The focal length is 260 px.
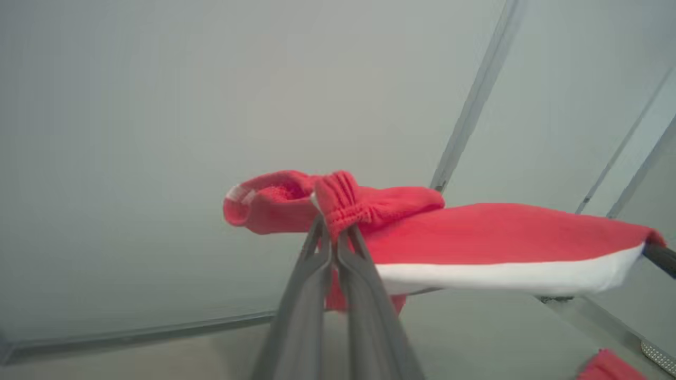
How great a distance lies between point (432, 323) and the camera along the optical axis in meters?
0.48

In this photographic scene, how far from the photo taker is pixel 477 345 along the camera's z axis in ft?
1.50

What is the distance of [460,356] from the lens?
1.395 feet

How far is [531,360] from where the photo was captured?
1.490ft

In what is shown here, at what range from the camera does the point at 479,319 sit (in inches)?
21.08

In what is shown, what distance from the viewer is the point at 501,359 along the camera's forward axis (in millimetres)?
438

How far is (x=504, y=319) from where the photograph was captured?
0.56 meters

